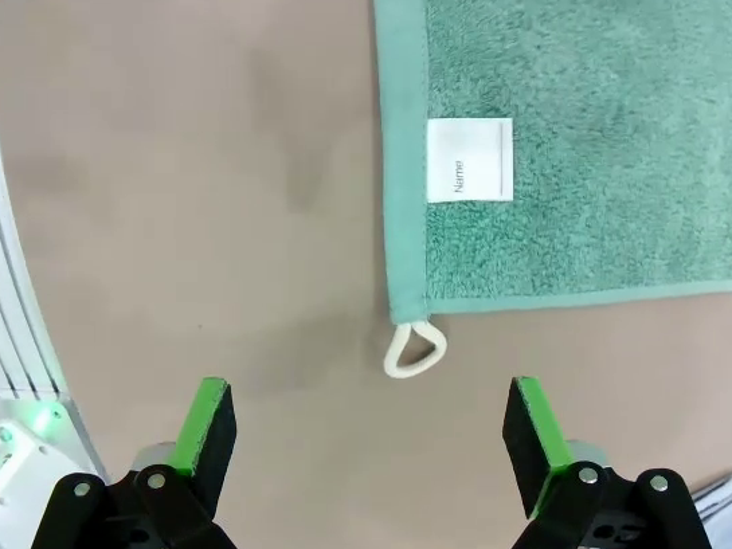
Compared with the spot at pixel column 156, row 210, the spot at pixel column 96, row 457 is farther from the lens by 0.236m.
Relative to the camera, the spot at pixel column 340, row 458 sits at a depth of 0.245m.
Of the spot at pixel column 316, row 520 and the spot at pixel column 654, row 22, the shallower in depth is the spot at pixel column 654, row 22.
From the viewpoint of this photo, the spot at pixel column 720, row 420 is 0.259m away.
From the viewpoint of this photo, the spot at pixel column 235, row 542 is 0.279m away.
